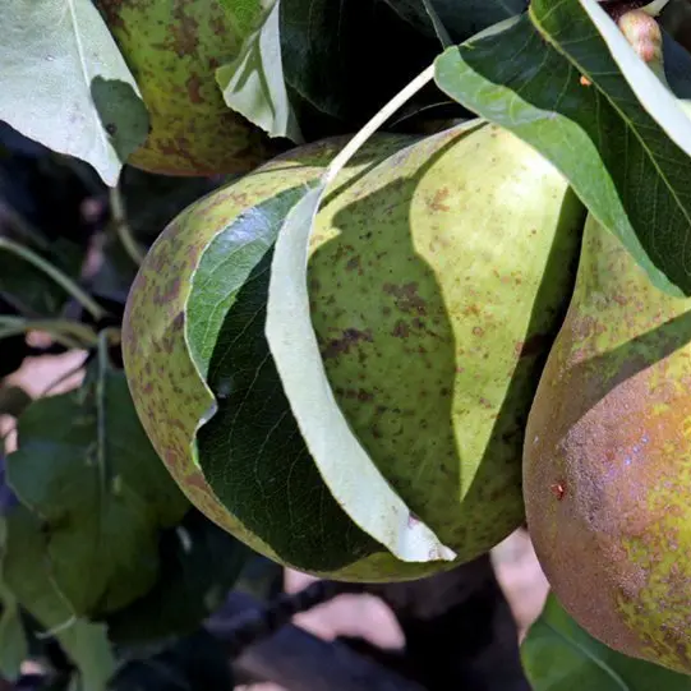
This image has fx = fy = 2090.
How far into the scene is the dark green leaf near (257, 391), counting from the camera?
A: 1.018 m
B: 0.583 m
C: 1.775 m
D: 0.334 m
D
How far away from the viewer does the spot at pixel (528, 336) sit?
A: 0.352 m
B: 1.165 m
C: 0.640 m
A
Given 0.47 m, is the spot at pixel (491, 323) nearer the camera than that?
A: No
B: Yes
B
Can you tell if the spot at pixel (404, 308) is more than 0.6 m away from the camera?
A: Yes
B: No
B
Compute the depth of the spot at pixel (234, 299) in camera coordinates.
A: 0.126 m
B: 0.205 m
C: 0.334 m
C
